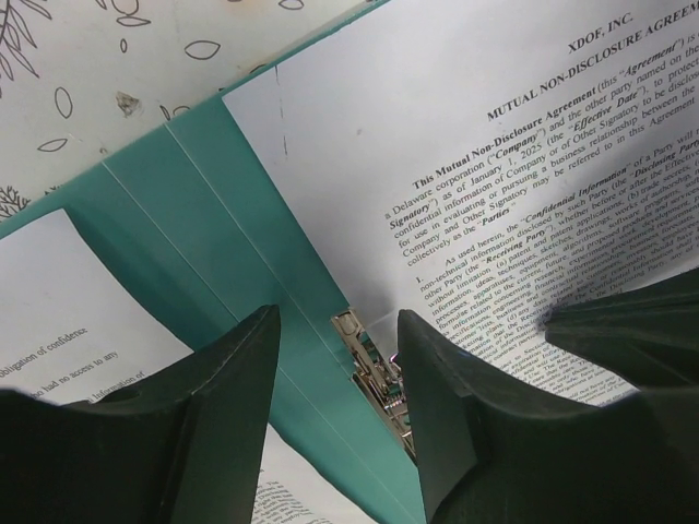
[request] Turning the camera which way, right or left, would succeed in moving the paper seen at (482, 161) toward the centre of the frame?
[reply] right
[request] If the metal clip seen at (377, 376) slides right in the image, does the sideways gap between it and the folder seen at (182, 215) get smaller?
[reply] no
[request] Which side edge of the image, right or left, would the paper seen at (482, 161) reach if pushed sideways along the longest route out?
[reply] left
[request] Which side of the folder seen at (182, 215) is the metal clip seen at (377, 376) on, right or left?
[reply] right
